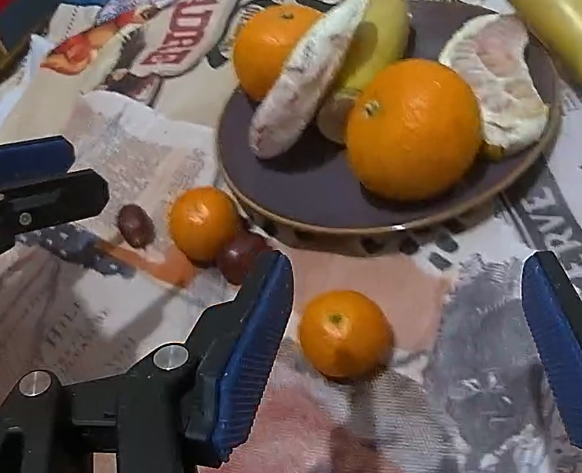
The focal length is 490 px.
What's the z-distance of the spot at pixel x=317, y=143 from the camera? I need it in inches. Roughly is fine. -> 10in
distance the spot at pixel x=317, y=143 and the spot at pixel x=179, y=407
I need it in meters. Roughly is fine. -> 0.20m
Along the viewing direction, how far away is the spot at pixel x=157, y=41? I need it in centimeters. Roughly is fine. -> 38cm
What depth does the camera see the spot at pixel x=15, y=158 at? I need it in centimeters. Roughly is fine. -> 20cm
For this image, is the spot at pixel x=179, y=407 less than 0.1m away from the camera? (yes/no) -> Yes
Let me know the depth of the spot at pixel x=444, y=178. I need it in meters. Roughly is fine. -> 0.19m
